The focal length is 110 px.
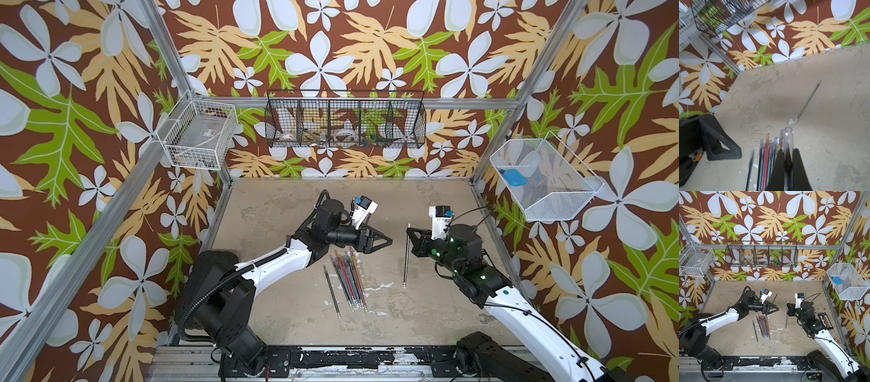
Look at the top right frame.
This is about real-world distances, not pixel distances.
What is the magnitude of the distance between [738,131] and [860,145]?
1.507 ft

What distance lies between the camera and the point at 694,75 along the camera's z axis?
2.335 feet

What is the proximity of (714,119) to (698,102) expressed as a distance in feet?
2.174

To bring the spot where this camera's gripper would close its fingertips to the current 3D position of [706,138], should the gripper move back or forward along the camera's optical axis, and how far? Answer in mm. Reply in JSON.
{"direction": "forward", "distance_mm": 77}

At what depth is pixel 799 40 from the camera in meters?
0.519

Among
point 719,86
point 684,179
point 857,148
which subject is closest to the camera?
point 684,179

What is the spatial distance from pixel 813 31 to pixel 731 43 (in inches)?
20.33

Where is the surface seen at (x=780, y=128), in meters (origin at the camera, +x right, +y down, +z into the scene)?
(0.025, 0.111, 0.388)

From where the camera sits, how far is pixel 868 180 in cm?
20.1

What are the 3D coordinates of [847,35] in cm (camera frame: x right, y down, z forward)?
(30.9, -23.4, 41.6)

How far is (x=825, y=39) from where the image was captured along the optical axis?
1.527 ft

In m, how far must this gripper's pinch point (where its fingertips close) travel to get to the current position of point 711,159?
0.142

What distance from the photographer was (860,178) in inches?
8.24

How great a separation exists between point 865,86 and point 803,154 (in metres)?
0.268

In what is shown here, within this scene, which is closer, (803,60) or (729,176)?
(729,176)

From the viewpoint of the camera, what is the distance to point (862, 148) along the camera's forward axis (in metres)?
0.230

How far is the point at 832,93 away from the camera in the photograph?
0.345 meters

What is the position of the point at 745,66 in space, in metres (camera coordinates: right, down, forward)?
(-0.218, -0.210, 0.854)

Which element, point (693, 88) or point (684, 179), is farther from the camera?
point (693, 88)

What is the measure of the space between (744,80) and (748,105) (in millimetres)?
243

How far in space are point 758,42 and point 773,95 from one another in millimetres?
321

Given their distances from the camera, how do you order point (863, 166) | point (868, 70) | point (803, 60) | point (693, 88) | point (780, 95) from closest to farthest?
point (863, 166), point (868, 70), point (780, 95), point (803, 60), point (693, 88)

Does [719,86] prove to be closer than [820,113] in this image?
No

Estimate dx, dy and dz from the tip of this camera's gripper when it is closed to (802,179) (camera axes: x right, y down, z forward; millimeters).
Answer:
(5, -4, -33)

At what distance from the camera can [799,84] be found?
0.452 meters

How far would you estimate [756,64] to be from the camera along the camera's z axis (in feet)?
2.595

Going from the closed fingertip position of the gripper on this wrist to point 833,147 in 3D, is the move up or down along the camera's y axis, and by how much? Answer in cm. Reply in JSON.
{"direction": "down", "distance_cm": 7.6}
